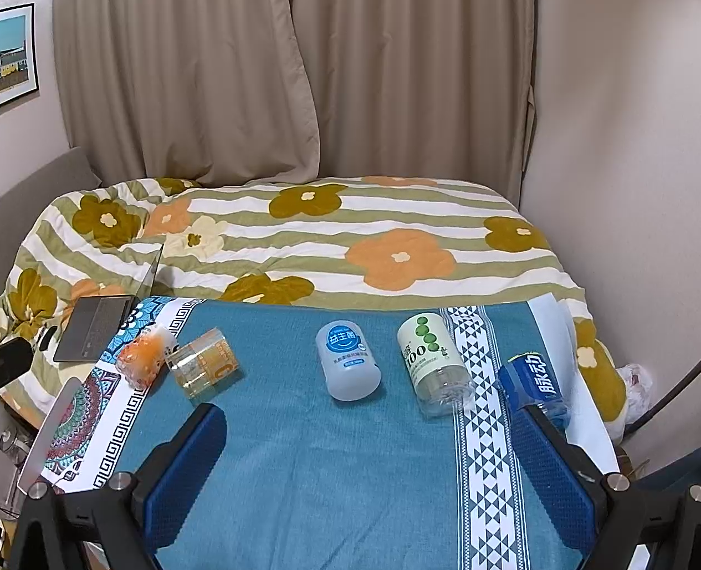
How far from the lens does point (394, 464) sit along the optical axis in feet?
1.00

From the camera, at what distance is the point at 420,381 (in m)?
0.34

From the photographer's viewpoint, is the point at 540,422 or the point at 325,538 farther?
the point at 325,538

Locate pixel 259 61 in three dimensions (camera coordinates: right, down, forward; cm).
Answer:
(-36.4, -87.9, 108.9)

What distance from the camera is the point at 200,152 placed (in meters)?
1.44

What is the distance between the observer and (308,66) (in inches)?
44.49

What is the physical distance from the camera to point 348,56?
1.14 meters

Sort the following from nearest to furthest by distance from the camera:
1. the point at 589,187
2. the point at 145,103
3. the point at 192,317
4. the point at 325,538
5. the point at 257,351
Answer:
the point at 325,538, the point at 257,351, the point at 192,317, the point at 589,187, the point at 145,103

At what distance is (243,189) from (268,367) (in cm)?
104.0

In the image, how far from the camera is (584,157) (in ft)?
2.79

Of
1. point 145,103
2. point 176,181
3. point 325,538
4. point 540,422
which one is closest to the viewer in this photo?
point 540,422

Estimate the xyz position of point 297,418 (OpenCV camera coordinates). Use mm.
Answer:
(-60, 146, 354)

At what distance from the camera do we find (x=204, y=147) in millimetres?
1421

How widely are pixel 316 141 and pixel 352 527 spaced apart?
1252 mm

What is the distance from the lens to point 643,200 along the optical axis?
0.61 meters

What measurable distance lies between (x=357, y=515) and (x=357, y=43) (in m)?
1.43

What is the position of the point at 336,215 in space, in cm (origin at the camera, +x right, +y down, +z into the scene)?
(-4.5, -22.1, 107.8)

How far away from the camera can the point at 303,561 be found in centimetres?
22.7

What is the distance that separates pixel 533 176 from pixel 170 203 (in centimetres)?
151.6

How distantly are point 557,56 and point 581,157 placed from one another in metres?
0.43

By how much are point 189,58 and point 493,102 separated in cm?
131.5

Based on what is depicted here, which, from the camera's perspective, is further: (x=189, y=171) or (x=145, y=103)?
(x=189, y=171)

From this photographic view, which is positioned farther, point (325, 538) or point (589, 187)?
point (589, 187)
